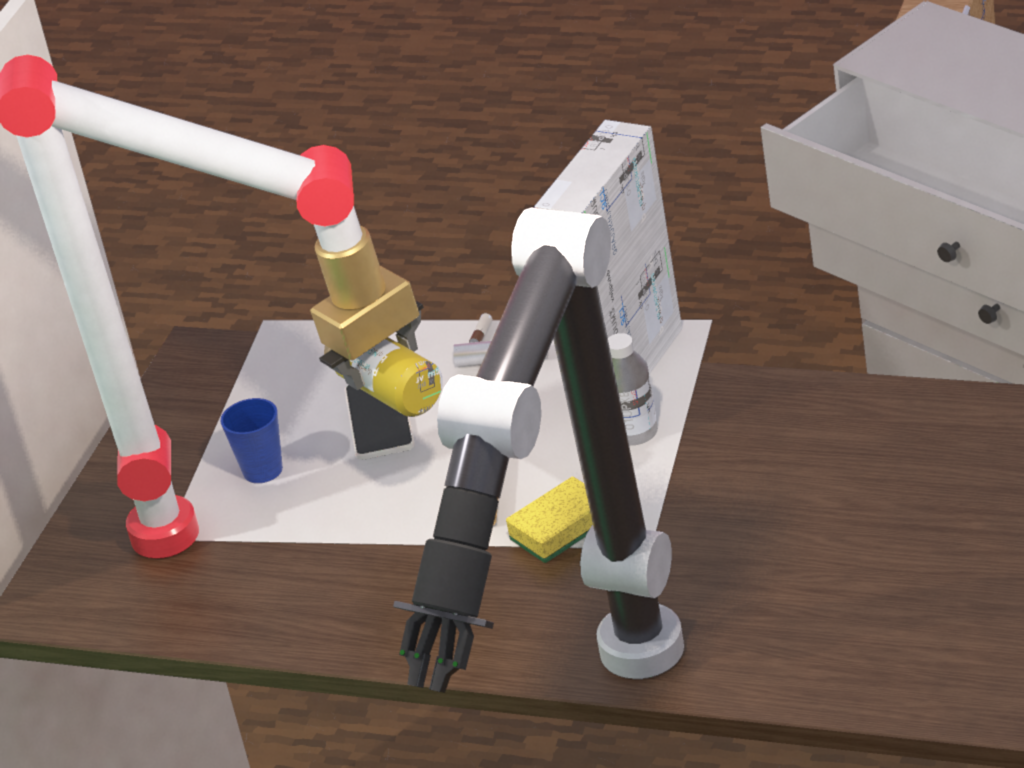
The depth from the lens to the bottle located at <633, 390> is 3.59 m.
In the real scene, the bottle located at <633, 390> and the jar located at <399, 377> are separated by 0.29 m, point to point.
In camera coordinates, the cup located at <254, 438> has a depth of 3.64 m.
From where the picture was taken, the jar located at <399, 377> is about 3.45 m away.
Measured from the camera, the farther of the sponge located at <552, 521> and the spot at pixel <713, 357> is the spot at pixel <713, 357>.
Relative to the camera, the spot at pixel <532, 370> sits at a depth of 2.92 m.
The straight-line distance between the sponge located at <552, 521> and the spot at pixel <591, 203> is 0.35 m.
